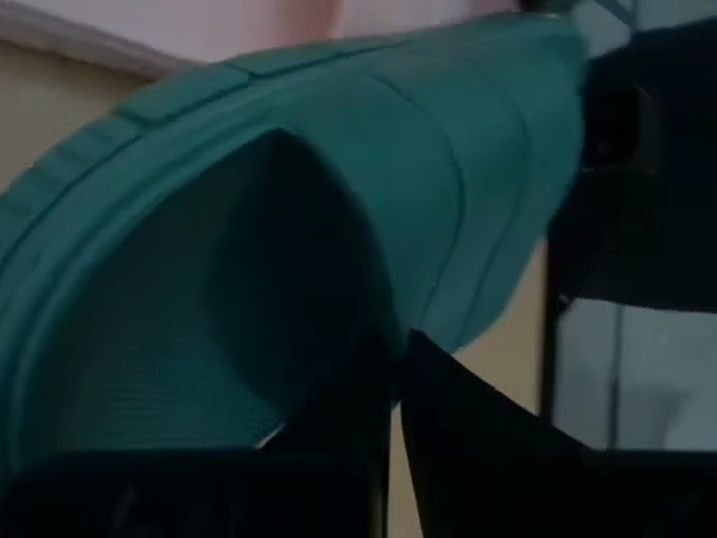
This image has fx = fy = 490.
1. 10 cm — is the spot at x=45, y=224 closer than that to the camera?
yes
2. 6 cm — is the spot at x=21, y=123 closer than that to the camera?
no
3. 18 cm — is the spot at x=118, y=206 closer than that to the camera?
yes
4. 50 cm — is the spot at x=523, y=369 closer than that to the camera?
yes
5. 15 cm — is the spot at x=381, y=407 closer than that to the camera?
yes
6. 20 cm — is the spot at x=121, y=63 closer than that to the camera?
yes
